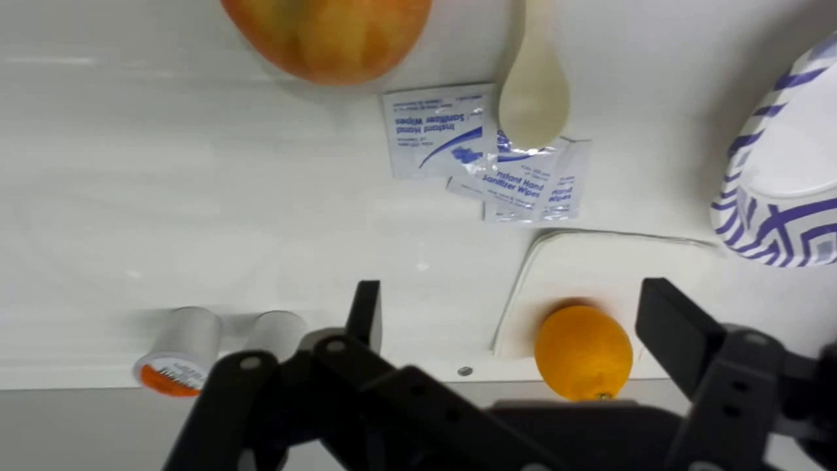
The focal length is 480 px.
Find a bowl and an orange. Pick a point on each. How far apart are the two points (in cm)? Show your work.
Bowl: at (777, 228), depth: about 28.4 cm
Orange: at (582, 353), depth: about 30.4 cm
Difference in the image plane: about 13.4 cm
Depth difference = 30.4 - 28.4 = 2.0 cm
Distance = sqrt(difference in the image plane^2 + depth difference^2) = sqrt(13.4^2 + 2.0^2) = 13.5 cm
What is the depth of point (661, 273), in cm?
32.3
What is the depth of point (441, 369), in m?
0.379
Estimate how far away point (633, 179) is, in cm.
27.6
